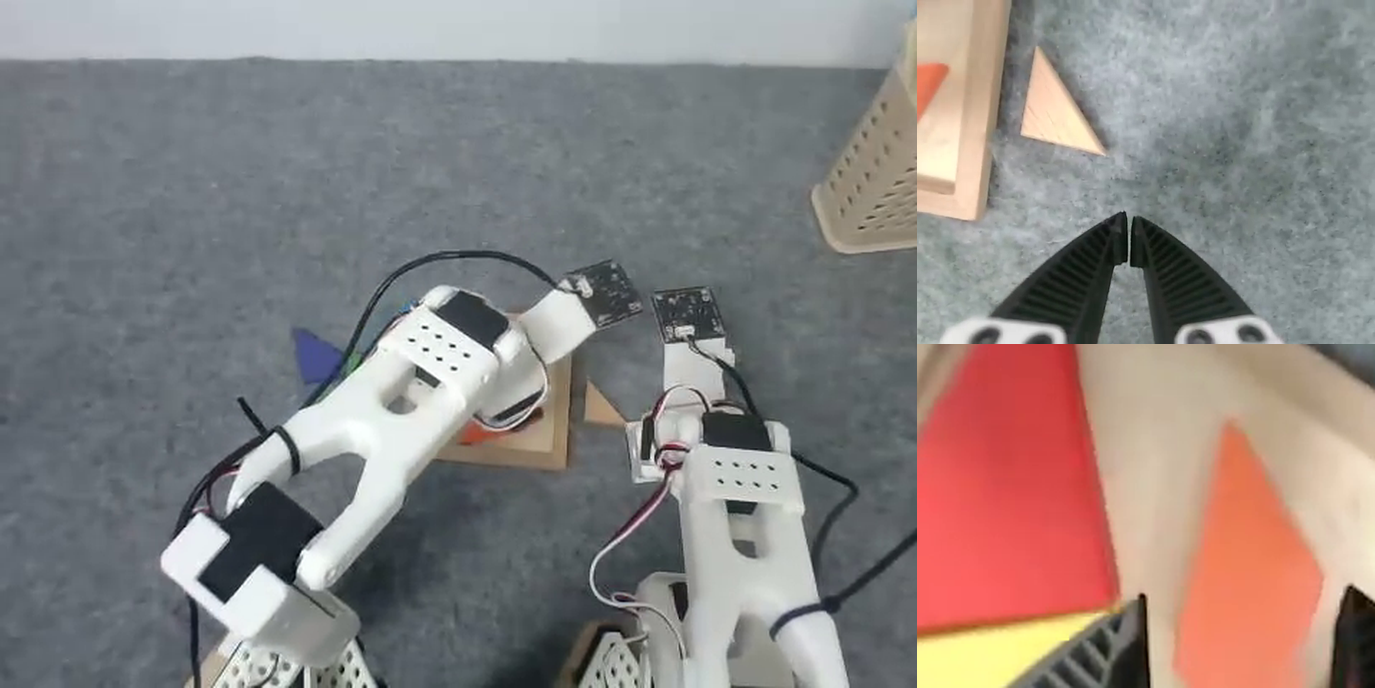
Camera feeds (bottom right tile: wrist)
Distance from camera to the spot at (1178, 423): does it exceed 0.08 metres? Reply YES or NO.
YES
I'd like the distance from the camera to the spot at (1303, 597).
0.146 metres
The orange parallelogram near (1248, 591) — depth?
0.148 metres
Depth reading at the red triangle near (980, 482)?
0.148 metres
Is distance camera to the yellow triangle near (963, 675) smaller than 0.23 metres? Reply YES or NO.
YES
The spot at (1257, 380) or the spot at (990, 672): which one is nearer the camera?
The spot at (1257, 380)
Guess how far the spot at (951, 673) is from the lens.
0.161 metres
